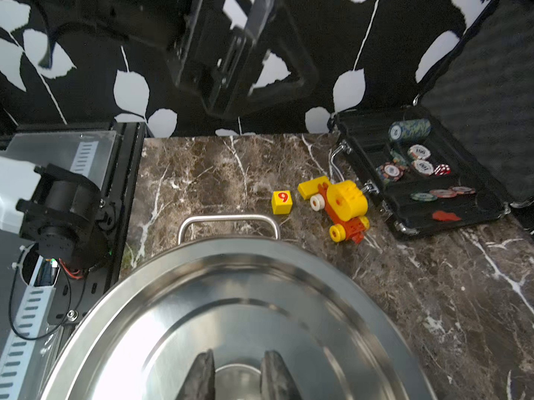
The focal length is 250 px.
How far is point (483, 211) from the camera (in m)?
0.433
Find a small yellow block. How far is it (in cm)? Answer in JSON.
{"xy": [309, 187], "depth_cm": 46.8}
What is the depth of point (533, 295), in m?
0.383
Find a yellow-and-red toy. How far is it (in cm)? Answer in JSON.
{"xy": [341, 199], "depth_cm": 39.8}
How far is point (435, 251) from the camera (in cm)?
42.0
